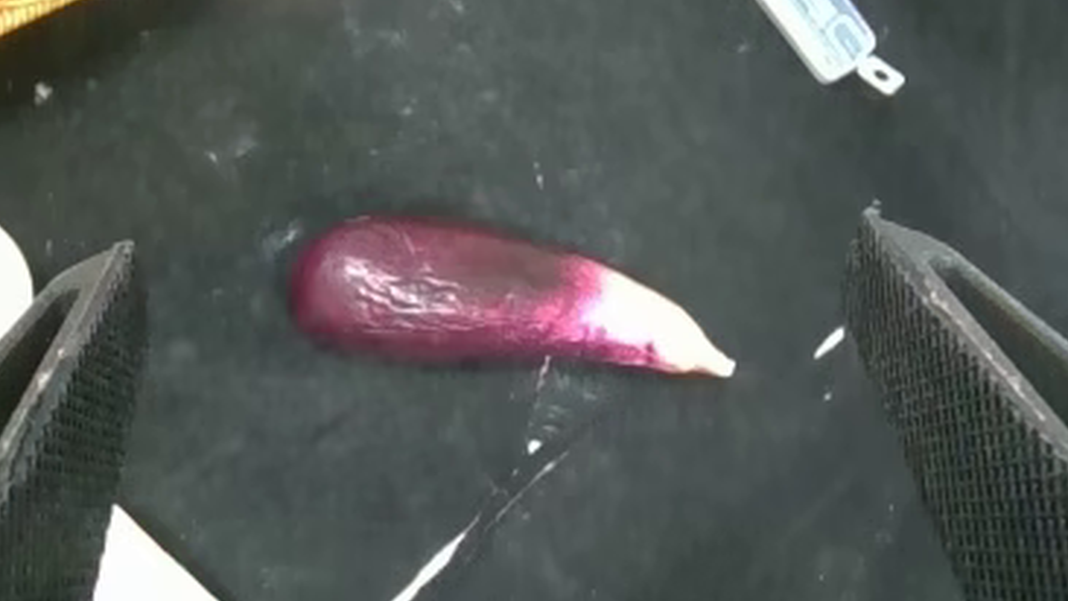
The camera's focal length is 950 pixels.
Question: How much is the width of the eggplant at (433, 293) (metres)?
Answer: About 0.039 metres across.

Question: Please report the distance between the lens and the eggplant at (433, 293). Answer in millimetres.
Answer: Looks like 294 millimetres.

